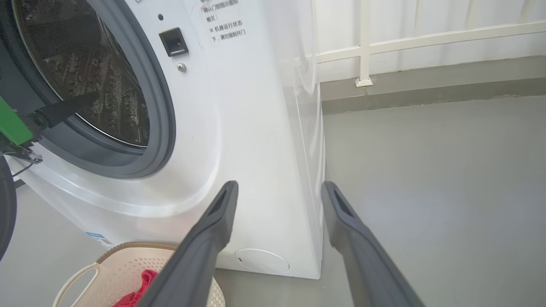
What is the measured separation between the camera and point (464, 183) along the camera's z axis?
1.649ft

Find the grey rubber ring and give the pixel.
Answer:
[164,111]

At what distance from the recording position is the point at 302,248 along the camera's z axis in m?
0.323

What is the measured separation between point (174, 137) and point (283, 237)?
8.37 inches

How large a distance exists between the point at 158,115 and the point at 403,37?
967 millimetres

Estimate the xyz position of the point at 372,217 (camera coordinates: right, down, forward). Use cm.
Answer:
(23.8, 15.6, 49.9)

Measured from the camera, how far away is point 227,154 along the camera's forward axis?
0.234 metres

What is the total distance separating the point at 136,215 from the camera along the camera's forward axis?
378 millimetres

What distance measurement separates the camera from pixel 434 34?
76.9cm

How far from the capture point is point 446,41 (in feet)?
2.505

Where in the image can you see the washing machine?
[256,127]

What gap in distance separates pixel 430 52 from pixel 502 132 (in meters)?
0.484

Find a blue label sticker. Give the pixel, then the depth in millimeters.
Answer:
[98, 238], 499 millimeters

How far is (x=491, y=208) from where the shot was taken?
433 millimetres

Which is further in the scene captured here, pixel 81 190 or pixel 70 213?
pixel 70 213

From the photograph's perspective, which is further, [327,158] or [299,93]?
[327,158]

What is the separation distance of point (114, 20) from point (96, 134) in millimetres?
302

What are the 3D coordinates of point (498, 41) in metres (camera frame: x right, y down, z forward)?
(0.943, -0.469, 0.808)

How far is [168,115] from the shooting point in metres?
0.245

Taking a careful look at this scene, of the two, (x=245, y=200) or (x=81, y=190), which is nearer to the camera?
(x=245, y=200)
